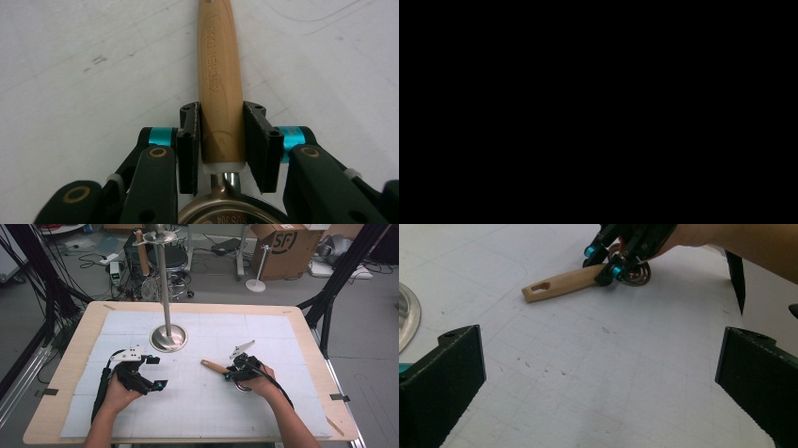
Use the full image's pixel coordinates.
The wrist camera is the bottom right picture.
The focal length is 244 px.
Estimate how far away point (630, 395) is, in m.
0.202
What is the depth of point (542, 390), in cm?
18.8
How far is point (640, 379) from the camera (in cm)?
21.8
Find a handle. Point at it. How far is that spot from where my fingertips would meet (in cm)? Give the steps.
Where the fingertips would meet: pixel (598, 336), depth ≈ 11.2 cm
Handle: pixel (563, 285), depth ≈ 27.7 cm
Ahead = object depth - fingertip depth = 27.7 - 11.2 = 16.5 cm
Right of the fingertips ≈ -2.4 cm
Down from the fingertips ≈ -4.8 cm
Distance = √(ahead² + right² + down²) = √(16.5² + (-2.4)² + (-4.8)²) = 17.4 cm
